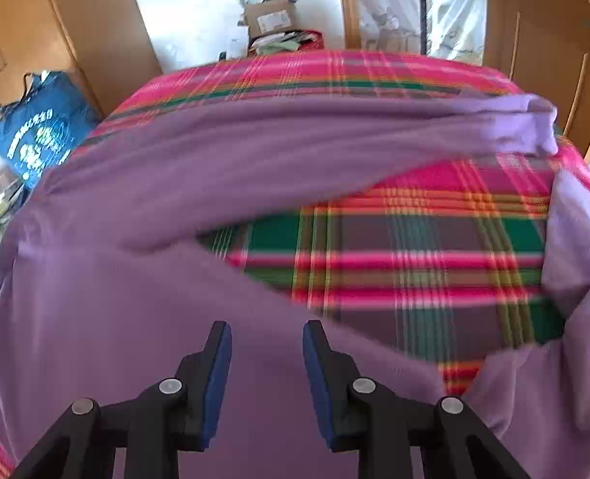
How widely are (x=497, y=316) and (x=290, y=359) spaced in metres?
0.14

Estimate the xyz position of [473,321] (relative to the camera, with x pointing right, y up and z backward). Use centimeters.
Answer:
(11.3, -4.9, -15.8)

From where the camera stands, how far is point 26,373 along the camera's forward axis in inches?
5.83

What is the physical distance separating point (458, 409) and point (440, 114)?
297 mm

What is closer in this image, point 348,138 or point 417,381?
point 417,381

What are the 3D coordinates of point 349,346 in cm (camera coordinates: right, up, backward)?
(2.9, -5.5, -14.7)

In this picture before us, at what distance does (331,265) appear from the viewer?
195 millimetres

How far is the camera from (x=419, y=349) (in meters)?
0.15

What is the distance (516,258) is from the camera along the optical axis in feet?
0.59

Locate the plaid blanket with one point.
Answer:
[416,260]

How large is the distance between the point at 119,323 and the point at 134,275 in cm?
3.8

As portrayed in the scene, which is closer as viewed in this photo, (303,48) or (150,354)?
(150,354)

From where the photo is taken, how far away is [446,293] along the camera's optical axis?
173mm

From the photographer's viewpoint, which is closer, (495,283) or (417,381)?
(417,381)

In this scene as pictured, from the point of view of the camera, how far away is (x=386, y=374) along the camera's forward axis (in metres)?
0.13

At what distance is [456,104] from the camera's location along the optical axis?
0.27m

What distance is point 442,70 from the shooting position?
41.8cm

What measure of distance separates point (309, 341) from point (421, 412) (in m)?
0.05
